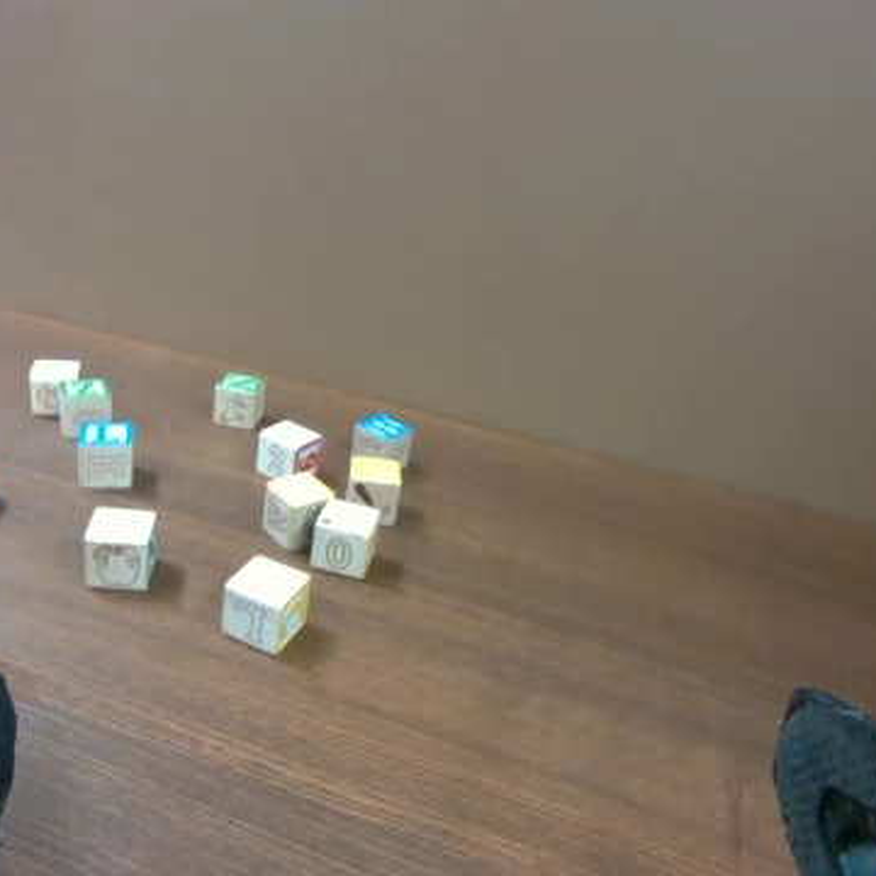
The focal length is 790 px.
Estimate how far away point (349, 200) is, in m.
0.60
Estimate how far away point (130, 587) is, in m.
0.39
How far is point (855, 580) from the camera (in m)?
0.50
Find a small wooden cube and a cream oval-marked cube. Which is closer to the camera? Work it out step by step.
Small wooden cube: at (261, 611), depth ≈ 35.8 cm
Cream oval-marked cube: at (346, 521), depth ≈ 42.3 cm
Depths: 35.8 < 42.3
Closer: small wooden cube
